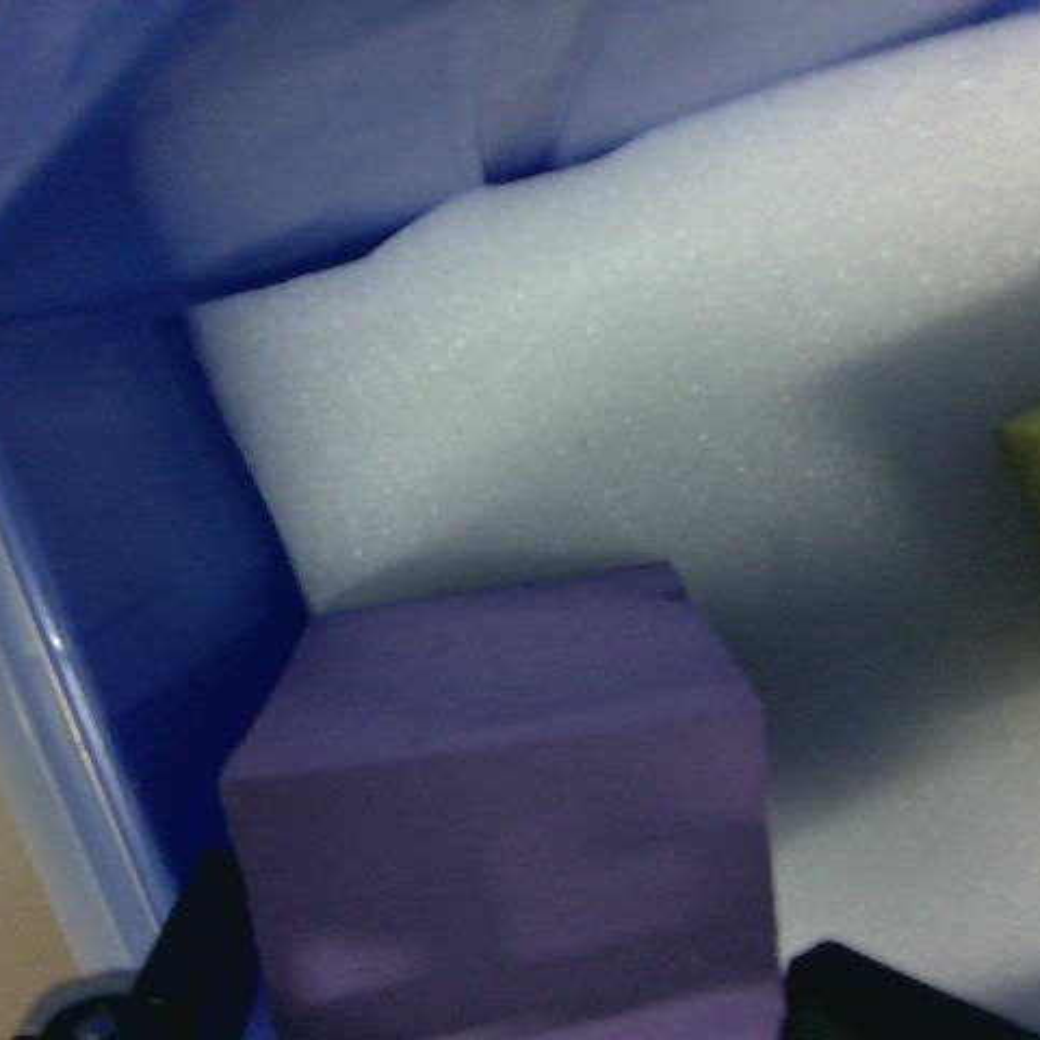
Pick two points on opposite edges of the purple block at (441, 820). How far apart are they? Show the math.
Actual span ≈ 6.4 cm
Opposite edges: (232, 832), (765, 802)
Span in the image = √((765 - 232)² + (832 - 802)²) = 534 px
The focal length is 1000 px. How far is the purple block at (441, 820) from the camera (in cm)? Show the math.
Distance = focal length × actual span / span in the image = 1000 × 6.4 / 534 = 12.0 cm
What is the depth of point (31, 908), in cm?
20.6
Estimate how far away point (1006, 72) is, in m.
0.15
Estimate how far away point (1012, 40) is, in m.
0.15
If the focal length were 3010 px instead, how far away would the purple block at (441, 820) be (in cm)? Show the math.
Distance = focal length × actual span / span in the image = 3010 × 6.4 / 534 = 36.1 cm
